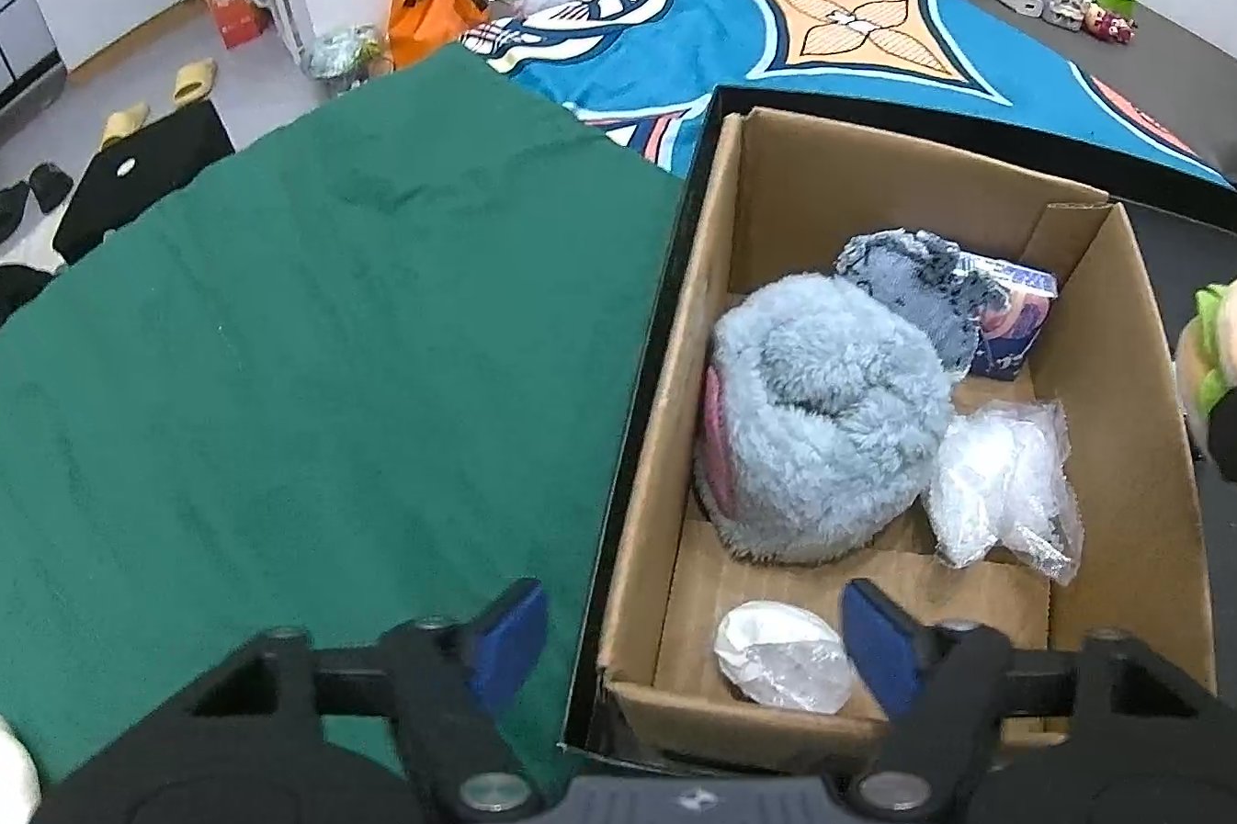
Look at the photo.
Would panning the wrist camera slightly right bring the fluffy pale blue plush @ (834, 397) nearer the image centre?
yes
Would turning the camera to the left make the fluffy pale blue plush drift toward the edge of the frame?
yes
